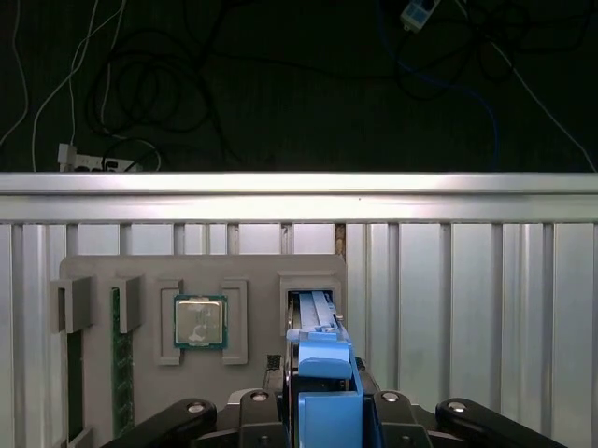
shallower of the point at (18, 43) and the point at (136, 254)	The point at (136, 254)
estimated depth of the point at (40, 390)	0.273 m
the point at (317, 124) distance from viewpoint	1.095 m
the point at (583, 46) distance from lens	1.099 m
the point at (109, 246) z distance from camera	0.272 m
the point at (47, 270) depth (from camera)	0.272 m
